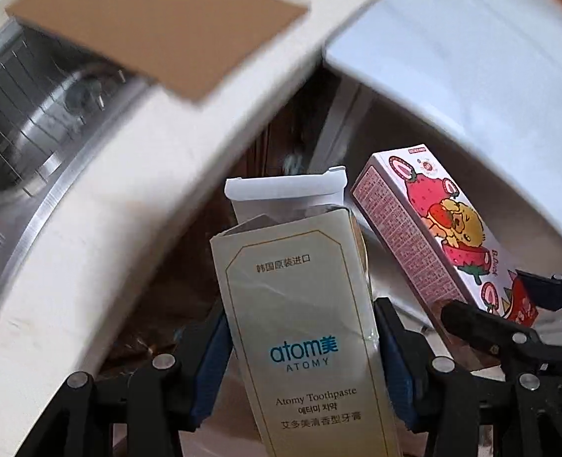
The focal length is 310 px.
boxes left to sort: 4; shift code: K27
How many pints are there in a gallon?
Eight pints
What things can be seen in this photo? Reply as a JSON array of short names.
["white Atomy toothpaste box", "pink and red box with a cartoon bear", "brown flat sheet", "white surfaces", "metal rack or basin", "black gripper fingers"]
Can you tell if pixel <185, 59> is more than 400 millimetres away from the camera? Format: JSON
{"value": false}
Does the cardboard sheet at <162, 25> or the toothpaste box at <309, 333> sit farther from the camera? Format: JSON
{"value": "cardboard sheet"}
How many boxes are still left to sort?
There are 4 boxes left to sort.
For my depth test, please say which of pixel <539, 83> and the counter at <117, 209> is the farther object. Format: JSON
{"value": "pixel <539, 83>"}
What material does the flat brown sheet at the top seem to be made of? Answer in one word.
Cardboard
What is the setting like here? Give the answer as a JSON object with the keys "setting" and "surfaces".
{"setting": "indoors, above a gap between two pale surfaces", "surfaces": "smooth and white"}
